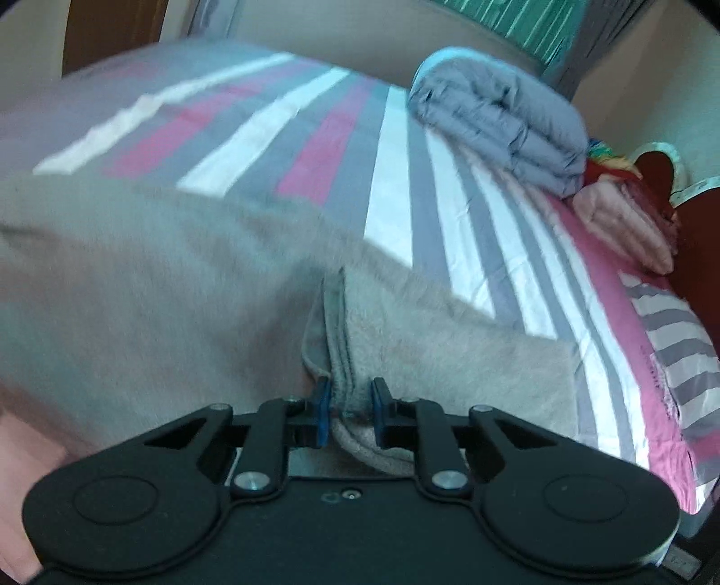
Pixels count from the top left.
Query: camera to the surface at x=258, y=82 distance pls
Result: Roughly 565mm.
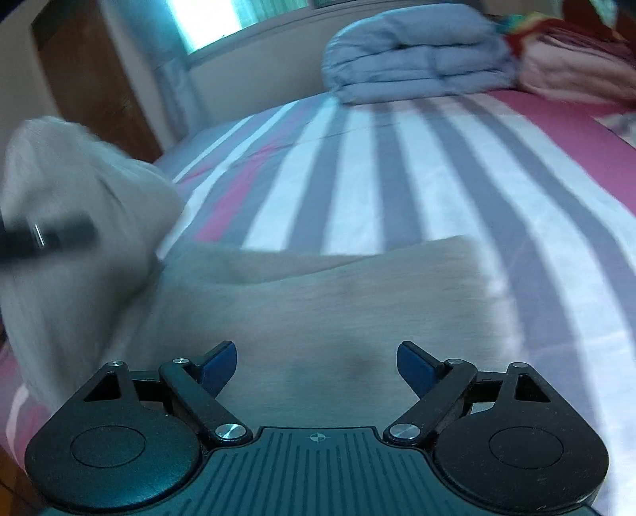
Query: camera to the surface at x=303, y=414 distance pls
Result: Roughly 166mm.
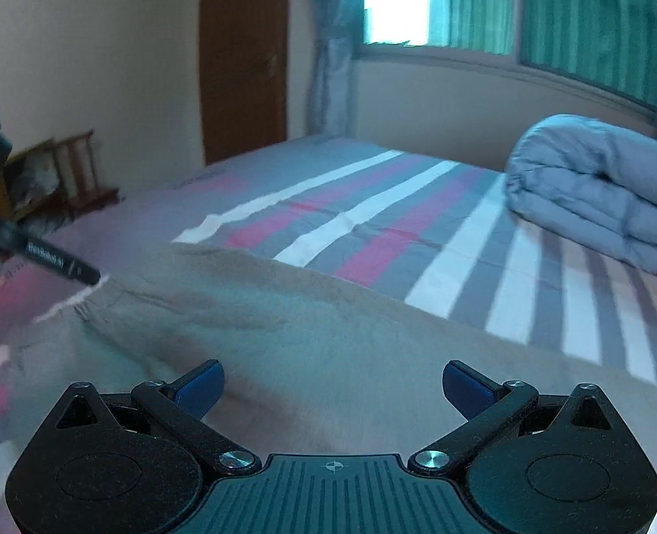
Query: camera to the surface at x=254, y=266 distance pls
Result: Roughly 417mm.
